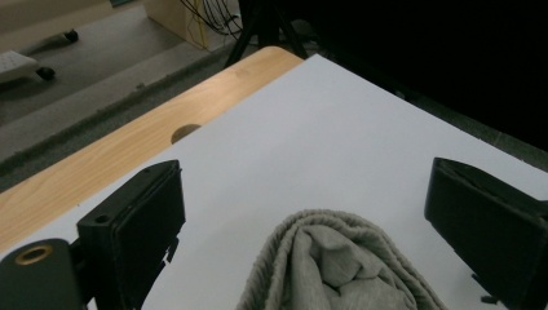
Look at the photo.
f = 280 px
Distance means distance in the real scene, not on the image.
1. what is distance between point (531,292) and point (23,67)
70.9 inches
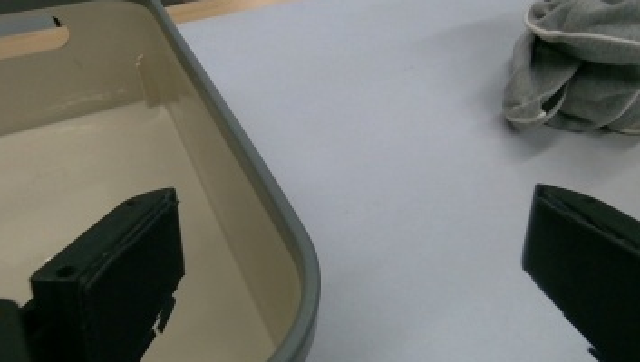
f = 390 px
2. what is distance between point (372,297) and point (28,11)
10.2 inches
